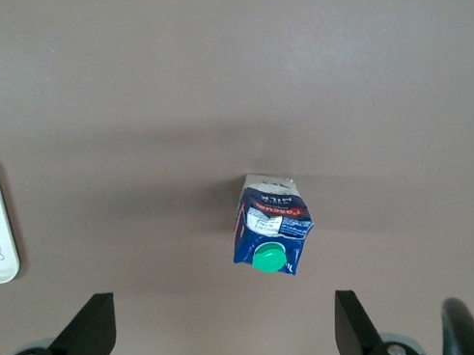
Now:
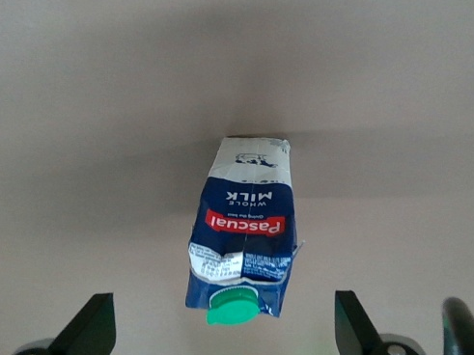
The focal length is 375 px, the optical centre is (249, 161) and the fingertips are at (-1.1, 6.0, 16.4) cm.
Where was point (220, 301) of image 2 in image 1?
[263, 249]
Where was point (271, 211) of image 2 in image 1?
[292, 206]
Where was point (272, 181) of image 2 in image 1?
[290, 194]
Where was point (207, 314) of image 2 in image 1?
[254, 260]
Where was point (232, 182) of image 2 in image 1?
[262, 192]
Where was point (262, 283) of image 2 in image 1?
[291, 238]
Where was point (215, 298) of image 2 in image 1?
[260, 249]
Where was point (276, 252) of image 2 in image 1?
[301, 220]
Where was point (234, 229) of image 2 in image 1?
[270, 211]
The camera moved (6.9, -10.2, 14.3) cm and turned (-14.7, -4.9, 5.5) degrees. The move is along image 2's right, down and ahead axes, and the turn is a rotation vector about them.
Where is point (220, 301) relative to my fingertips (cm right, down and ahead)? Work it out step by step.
Match in image 1: (263, 249)
Lens distortion: small
Without the rotation = (263, 249) rotated by (14.7, 4.9, -5.5) degrees = (298, 148)
Shift in y = 148 - 301 = -153 px
Pixels from centre = 148 - 161 = -13 px
Depth = (focal length * move down - pixels from centre * move ahead) / shift = (375 * (-10.2) - (-13) * 14.3) / (-153) = (-3825 - (-185.9)) / (-153) = -3639.1 / (-153) = 23.8 cm
Right of the camera = (x - centre x) * depth / focal length = (220 - 249) * 23.8 / 375 = -1.8 cm
Down from the camera = (y - centre y) * depth / focal length = (301 - 161) * 23.8 / 375 = 8.9 cm
Offset = (right, down, depth) - fingertips = (-1.8, 8.9, 23.8) - (-1.1, 6.0, 16.4) = (-0.7, 2.9, 7.4) cm
Between the fingers? no
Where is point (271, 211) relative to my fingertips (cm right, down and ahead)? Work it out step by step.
Match in image 1: (292, 206)
Lens distortion: small
Without the rotation = (292, 206) rotated by (14.7, 4.9, -5.5) degrees = (325, 103)
Shift in y = 103 - 211 = -108 px
Pixels from centre = 103 - 161 = -58 px
Depth = (focal length * move down - pixels from centre * move ahead) / shift = (375 * (-10.2) - (-58) * 14.3) / (-108) = (-3825 - (-829.4)) / (-108) = -2995.6 / (-108) = 27.7 cm
Right of the camera = (x - centre x) * depth / focal length = (271 - 249) * 27.7 / 375 = 1.6 cm
Down from the camera = (y - centre y) * depth / focal length = (211 - 161) * 27.7 / 375 = 3.7 cm
Offset = (right, down, depth) - fingertips = (1.6, 3.7, 27.7) - (-1.1, 6.0, 16.4) = (2.7, -2.3, 11.3) cm
Between the fingers? no
